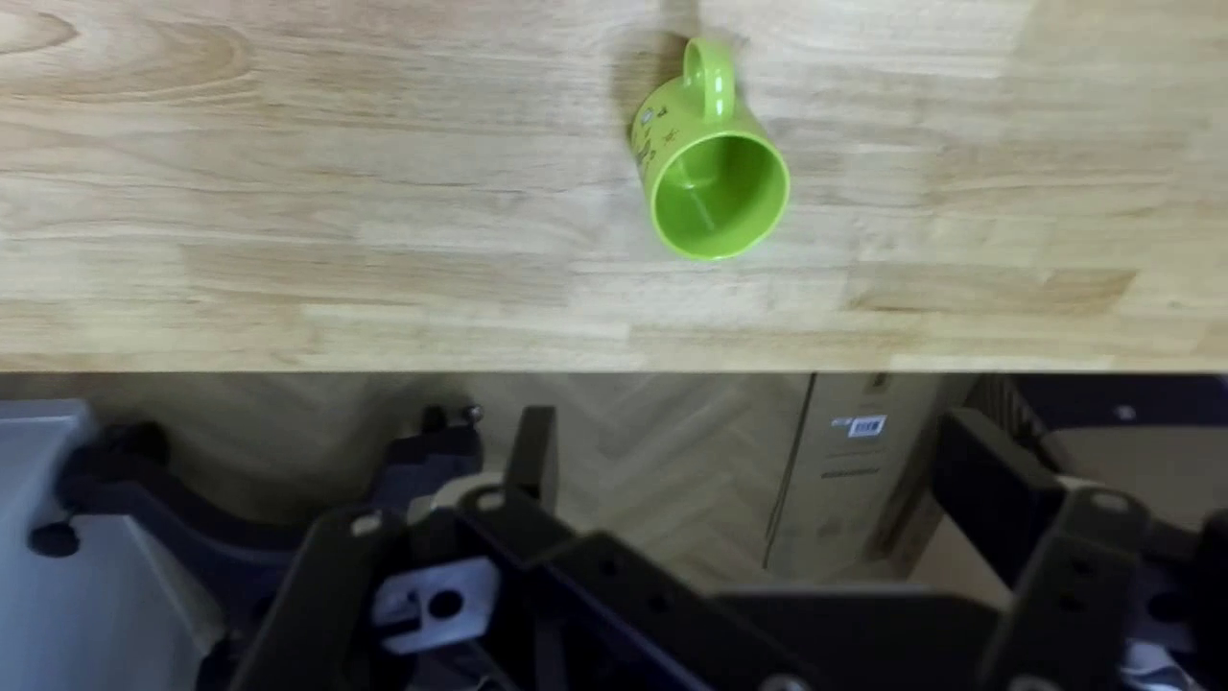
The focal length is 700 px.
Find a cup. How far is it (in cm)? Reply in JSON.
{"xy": [705, 182], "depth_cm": 50.6}
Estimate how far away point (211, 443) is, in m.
1.57
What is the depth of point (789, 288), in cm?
59.5
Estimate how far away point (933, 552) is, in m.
2.04
